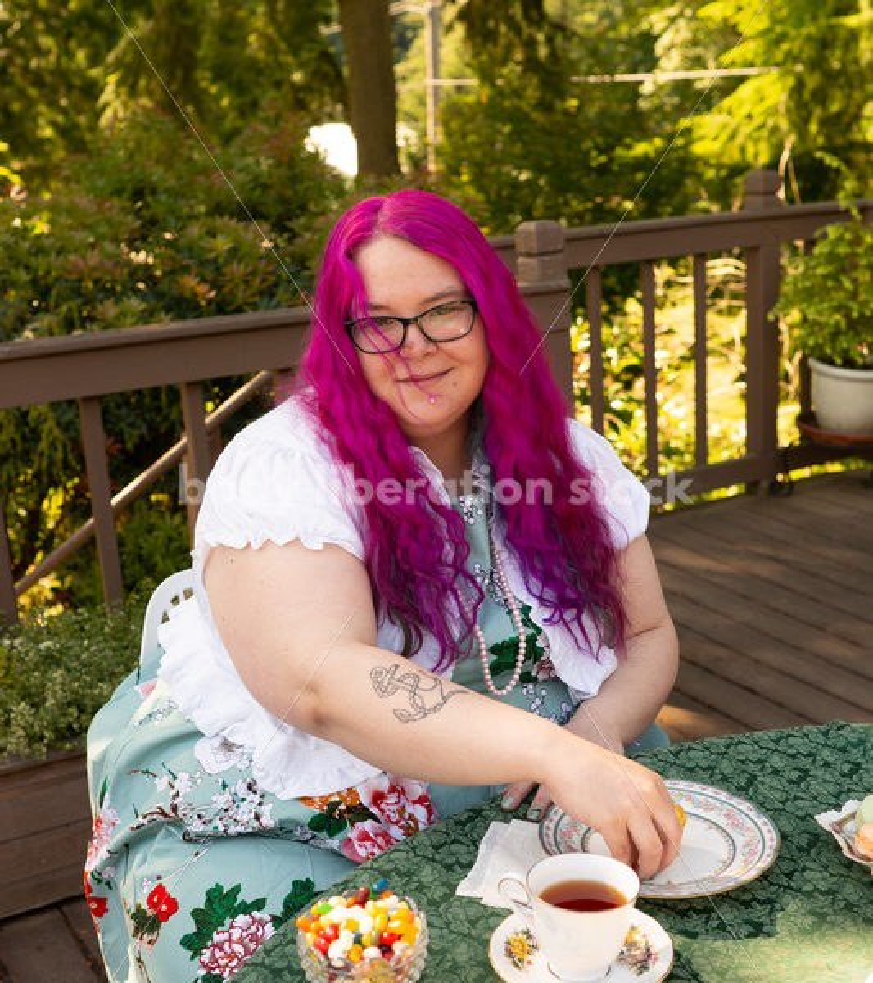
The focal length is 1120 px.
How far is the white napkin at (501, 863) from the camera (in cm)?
111.4
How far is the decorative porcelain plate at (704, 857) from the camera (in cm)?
112.6
